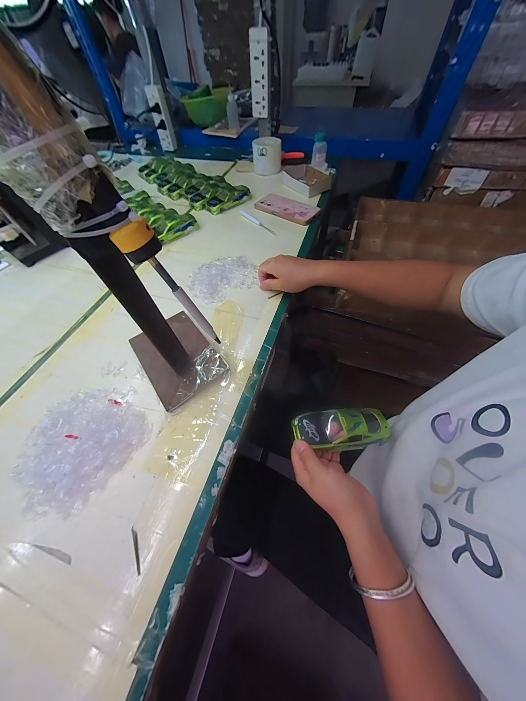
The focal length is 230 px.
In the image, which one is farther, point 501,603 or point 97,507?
point 97,507

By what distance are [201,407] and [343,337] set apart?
1.469ft

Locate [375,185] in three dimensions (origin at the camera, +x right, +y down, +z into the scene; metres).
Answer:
(0.585, -0.858, 1.177)

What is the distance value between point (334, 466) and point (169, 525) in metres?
0.206

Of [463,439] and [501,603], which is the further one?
[463,439]

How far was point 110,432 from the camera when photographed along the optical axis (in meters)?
0.281

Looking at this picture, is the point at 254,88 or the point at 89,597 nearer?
the point at 89,597

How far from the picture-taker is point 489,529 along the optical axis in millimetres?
170

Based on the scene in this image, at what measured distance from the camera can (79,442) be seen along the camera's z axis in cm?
27.5

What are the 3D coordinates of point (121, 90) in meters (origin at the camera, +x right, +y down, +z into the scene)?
(-0.470, -0.868, 0.754)

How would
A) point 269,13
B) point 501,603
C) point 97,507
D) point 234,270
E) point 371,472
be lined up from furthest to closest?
1. point 269,13
2. point 234,270
3. point 371,472
4. point 97,507
5. point 501,603

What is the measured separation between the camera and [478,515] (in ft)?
0.588

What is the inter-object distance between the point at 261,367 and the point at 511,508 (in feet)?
0.884

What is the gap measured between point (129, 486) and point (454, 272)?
1.691ft

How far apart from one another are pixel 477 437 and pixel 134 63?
4.125 feet

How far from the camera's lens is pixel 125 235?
0.154 meters

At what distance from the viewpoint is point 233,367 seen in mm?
339

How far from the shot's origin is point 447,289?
13.34 inches

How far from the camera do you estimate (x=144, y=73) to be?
0.711 meters

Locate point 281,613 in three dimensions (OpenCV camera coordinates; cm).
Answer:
(6.6, 92.2, 79.4)

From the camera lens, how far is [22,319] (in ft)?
1.330

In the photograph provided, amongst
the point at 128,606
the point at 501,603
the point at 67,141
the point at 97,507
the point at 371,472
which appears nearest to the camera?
the point at 67,141

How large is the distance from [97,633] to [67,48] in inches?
68.65
